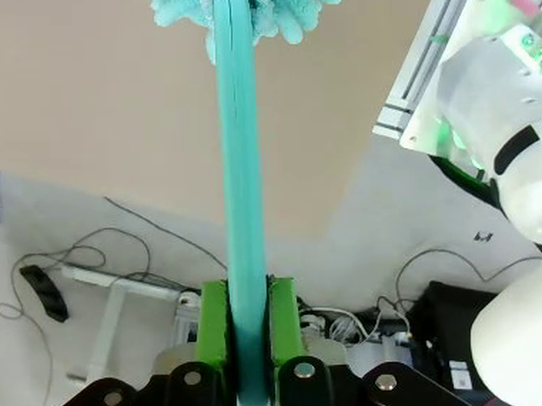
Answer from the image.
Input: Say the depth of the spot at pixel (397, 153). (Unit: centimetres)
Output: 155.2 centimetres
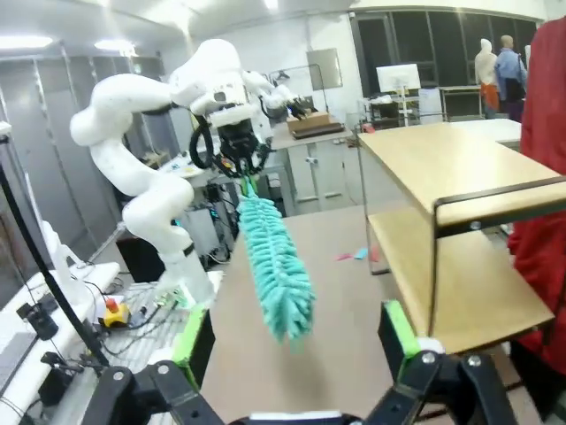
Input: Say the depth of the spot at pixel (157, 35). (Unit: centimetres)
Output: 394.8 centimetres
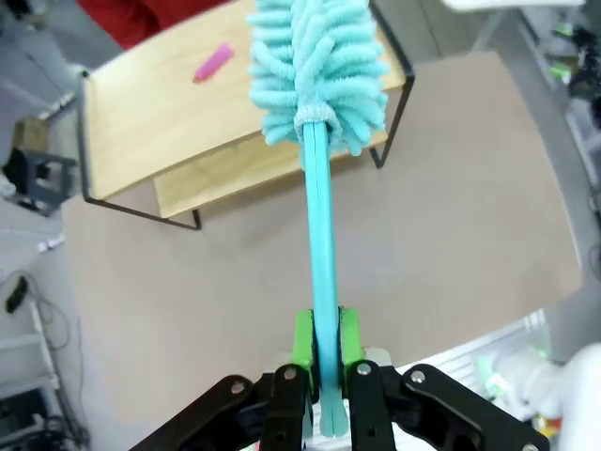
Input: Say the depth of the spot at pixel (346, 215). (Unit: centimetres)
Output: 67.2 centimetres
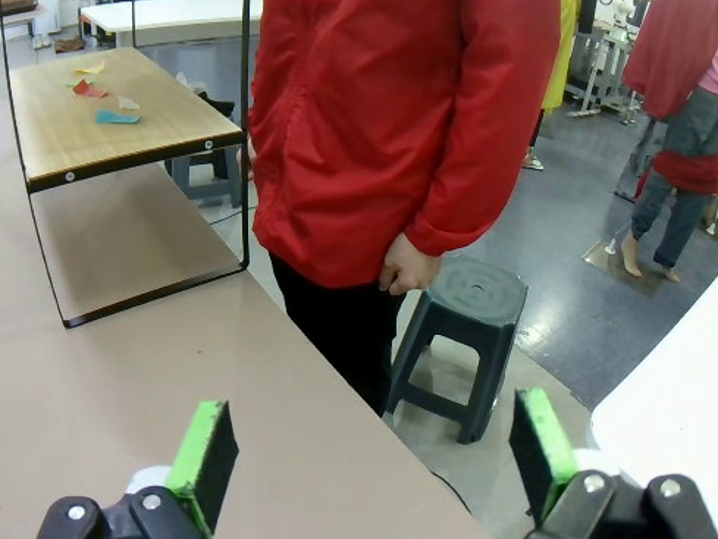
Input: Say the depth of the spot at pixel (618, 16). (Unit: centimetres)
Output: 379.9 centimetres
